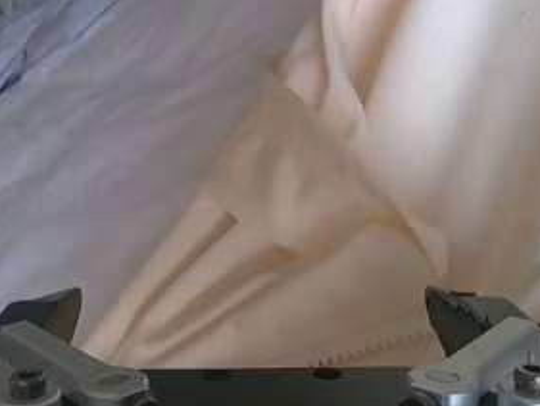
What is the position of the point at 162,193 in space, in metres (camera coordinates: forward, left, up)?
(0.475, 0.068, 0.006)

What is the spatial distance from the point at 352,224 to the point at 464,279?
1.76 inches

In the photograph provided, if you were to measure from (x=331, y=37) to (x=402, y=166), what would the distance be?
68 mm

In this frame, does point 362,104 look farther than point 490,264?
Yes

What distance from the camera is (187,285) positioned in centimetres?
32.4

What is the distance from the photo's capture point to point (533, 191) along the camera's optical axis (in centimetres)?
27.8

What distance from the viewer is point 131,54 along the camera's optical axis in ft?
2.403

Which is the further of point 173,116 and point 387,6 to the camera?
point 173,116

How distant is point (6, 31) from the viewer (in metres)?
1.099

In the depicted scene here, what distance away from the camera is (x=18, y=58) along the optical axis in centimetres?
105.7

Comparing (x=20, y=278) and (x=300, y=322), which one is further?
(x=20, y=278)

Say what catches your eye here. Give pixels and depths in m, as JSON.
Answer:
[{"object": "cream cloth", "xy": [519, 43], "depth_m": 0.305}]

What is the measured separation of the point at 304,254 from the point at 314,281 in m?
0.021

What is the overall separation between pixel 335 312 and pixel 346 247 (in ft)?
0.080

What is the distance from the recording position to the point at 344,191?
29.7 cm

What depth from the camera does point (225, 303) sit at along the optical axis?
309 mm

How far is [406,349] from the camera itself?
10.20 inches

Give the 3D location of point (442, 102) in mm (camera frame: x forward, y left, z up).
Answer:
(314, -71, 42)
